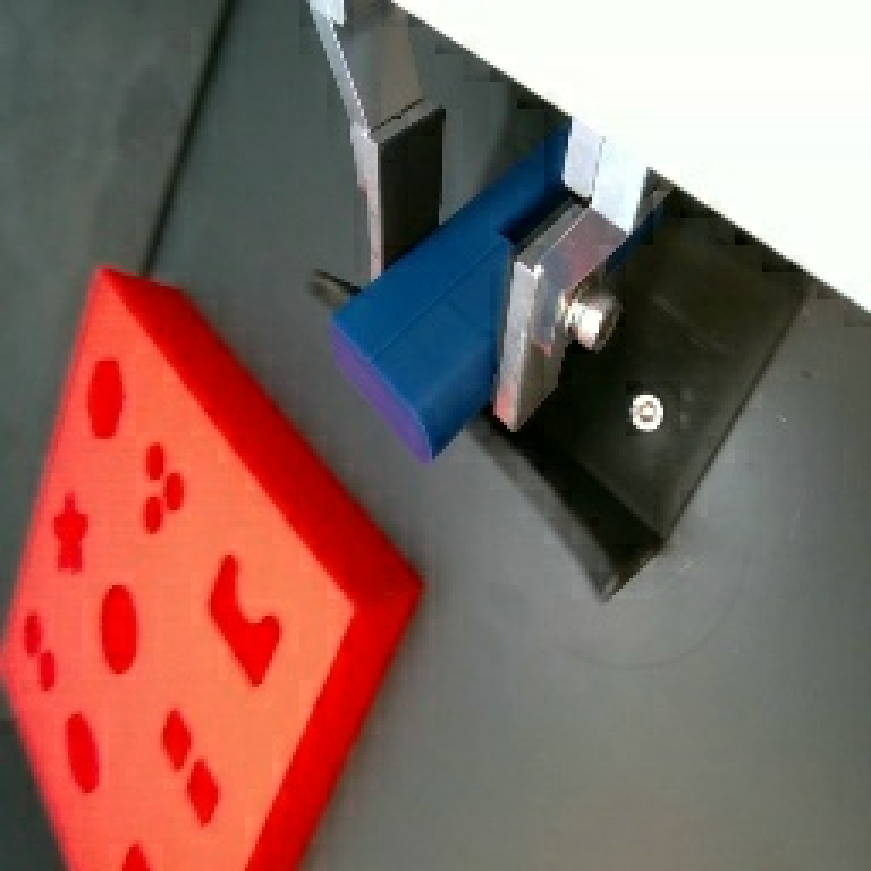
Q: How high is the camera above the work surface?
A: 0.205 meters
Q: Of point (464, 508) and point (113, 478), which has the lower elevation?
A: Point (464, 508)
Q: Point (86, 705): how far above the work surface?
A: 0.050 meters
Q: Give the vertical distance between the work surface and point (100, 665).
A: 0.050 meters
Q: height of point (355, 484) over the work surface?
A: 0.000 meters
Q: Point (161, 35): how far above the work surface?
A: 0.027 meters
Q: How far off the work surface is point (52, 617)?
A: 0.049 meters
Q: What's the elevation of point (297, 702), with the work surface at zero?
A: 0.050 meters
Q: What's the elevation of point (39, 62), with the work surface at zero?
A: 0.068 meters
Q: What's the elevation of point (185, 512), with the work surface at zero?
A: 0.050 meters
